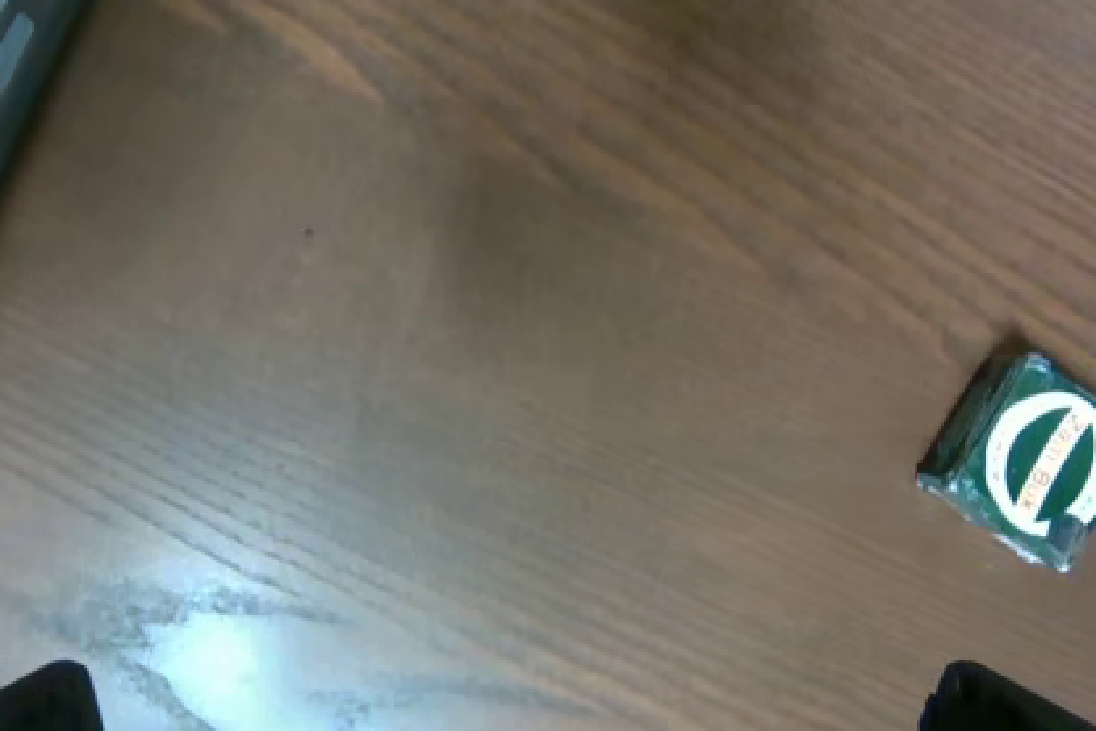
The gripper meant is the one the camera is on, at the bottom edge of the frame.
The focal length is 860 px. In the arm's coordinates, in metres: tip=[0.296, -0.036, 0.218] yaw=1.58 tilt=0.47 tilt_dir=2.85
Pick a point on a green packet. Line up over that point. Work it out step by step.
Green packet: pixel (1034, 453)
Going straight down, the gripper lands at: (412, 495)
Error right in the image: about 0.236 m
Error up in the image: about 0.017 m
Image right, in the arm's axes = (cos(yaw), sin(yaw)) = (cos(1.58), sin(1.58)) = (-0.009, 1.000)
Image up, in the arm's axes = (-sin(yaw), cos(yaw)) = (-1.000, -0.009)
Move = error right * image right + error up * image up = 0.236 * (-0.009, 1.000) + 0.017 * (-1.000, -0.009) = (-0.019, 0.236) m
New position = tip + move = (0.296, -0.036) + (-0.019, 0.236) = (0.277, 0.200) m
Distance to move = sqrt((-0.019)^2 + 0.236^2) = 0.237 m
Already lined up (within 0.02 m)? 0.237 >= 0.02, so no
